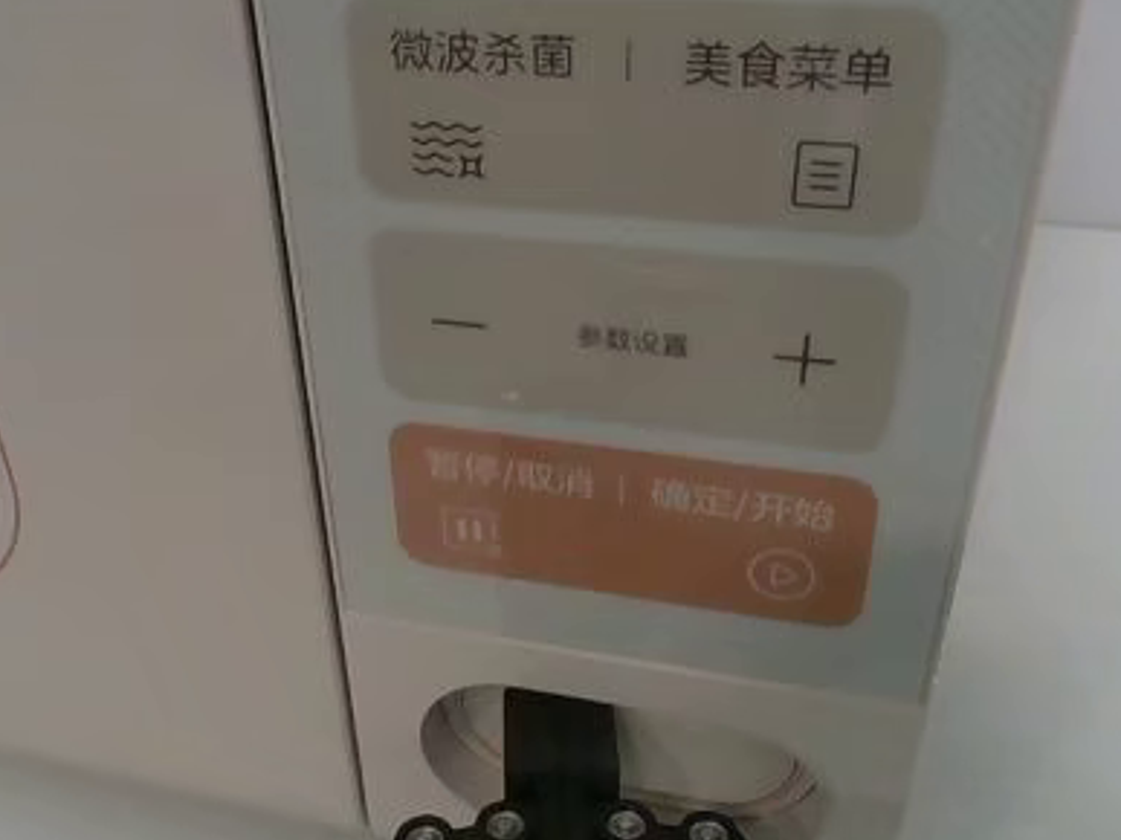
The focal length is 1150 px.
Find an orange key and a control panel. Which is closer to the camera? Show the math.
Orange key: pixel (638, 525), depth ≈ 13.8 cm
Control panel: pixel (632, 198), depth ≈ 11.7 cm
Compare the depths: 11.7 < 13.8
Answer: control panel
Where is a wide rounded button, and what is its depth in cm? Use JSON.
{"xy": [734, 757], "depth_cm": 16.4}
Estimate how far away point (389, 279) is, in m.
0.13
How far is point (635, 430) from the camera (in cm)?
13.1
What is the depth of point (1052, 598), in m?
0.25
